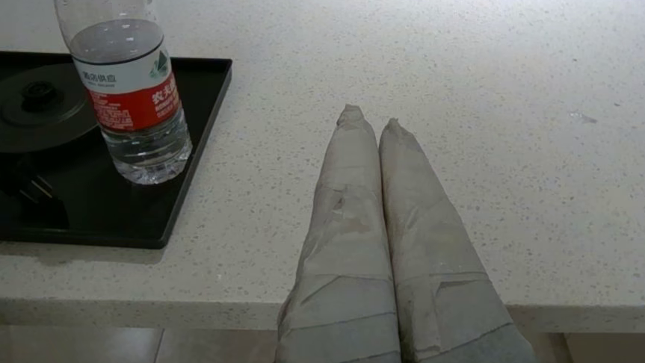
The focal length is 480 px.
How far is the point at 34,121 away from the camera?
44.5cm

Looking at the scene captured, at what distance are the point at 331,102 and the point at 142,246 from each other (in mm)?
232

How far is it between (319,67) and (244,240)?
247mm

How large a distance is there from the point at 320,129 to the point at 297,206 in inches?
3.90

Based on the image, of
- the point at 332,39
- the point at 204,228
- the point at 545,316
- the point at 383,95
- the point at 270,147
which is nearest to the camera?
the point at 545,316

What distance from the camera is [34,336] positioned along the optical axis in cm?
117.9

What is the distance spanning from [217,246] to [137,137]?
0.338 feet

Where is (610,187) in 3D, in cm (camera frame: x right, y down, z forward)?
(24.5, 0.5, 40.2)

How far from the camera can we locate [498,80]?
20.31 inches

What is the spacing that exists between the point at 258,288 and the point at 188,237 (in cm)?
7.3

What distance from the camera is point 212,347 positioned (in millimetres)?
1148

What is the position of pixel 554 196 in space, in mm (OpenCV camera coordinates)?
(193, 13, 396)

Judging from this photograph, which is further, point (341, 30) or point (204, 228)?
point (341, 30)

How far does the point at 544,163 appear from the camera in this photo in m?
0.424

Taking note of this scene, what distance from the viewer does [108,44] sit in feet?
1.047

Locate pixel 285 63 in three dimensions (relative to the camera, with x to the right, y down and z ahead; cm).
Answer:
(-4.2, -13.3, 54.3)

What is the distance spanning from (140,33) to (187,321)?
20.1cm

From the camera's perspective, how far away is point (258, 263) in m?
0.355

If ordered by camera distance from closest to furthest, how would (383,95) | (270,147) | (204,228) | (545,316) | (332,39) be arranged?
(545,316) < (204,228) < (270,147) < (383,95) < (332,39)

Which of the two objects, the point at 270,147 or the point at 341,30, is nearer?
the point at 270,147

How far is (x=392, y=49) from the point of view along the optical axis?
56.2 cm

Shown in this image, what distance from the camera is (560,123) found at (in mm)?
462

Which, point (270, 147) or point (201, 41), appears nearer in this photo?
point (270, 147)
